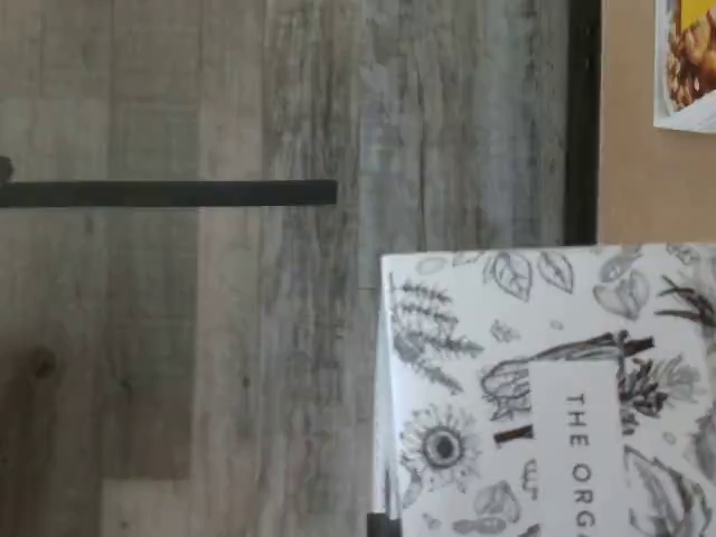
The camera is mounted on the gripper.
I'd like the distance from the camera to point column 181, row 368. Report lengths in millimeters. 492 mm
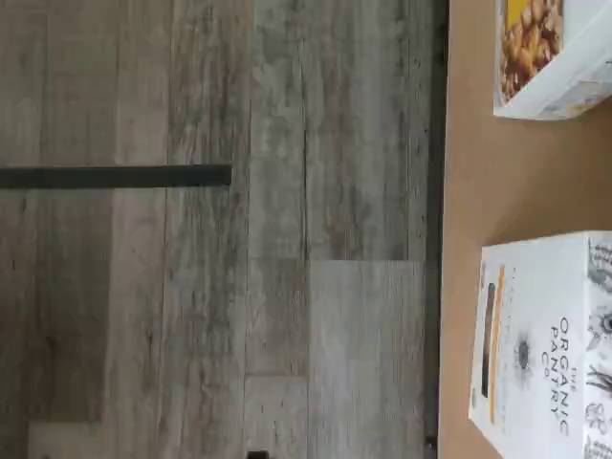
I'd like the distance from the camera to point column 7, row 352. Report lengths in millimeters. 497 mm
